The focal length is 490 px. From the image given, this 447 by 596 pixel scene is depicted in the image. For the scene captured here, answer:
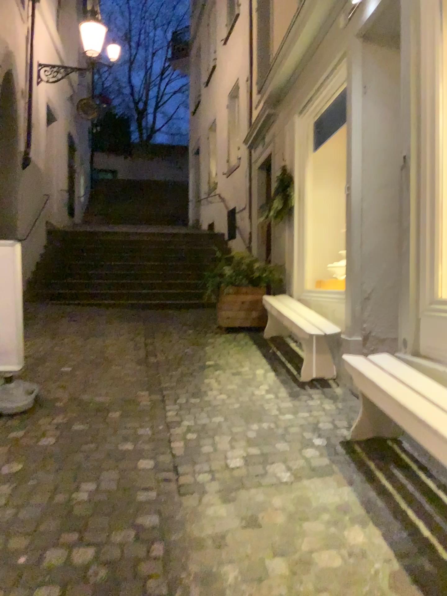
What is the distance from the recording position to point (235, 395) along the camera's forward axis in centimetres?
369

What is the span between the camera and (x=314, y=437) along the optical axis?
9.51 feet

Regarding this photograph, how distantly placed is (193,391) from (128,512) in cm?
164

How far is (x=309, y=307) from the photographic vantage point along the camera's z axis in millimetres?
4754

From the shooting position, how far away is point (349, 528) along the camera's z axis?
80.1 inches

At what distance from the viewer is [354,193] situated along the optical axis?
3.84 m

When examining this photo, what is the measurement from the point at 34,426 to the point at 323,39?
389 centimetres

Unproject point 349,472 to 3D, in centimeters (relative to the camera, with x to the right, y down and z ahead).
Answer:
(64, 91, 249)

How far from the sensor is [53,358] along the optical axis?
14.8 feet

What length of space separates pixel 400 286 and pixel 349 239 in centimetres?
96

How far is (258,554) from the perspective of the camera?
6.28 ft

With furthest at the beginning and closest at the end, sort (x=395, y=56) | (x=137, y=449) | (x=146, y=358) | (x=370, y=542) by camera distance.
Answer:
(x=146, y=358), (x=395, y=56), (x=137, y=449), (x=370, y=542)

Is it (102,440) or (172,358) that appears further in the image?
(172,358)

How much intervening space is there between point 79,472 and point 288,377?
2.04 m

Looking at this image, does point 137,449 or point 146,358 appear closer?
point 137,449

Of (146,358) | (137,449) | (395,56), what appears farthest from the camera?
(146,358)

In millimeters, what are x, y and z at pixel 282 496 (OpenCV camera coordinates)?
(276, 953, 2305)

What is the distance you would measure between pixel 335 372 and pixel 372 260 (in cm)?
93

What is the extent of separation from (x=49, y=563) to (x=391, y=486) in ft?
5.00

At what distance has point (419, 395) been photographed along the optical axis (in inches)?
84.1

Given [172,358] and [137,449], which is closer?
[137,449]

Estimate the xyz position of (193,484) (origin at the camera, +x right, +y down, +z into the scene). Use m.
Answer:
(-0.14, 0.95, 2.44)

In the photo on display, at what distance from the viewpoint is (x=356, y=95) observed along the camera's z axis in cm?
368
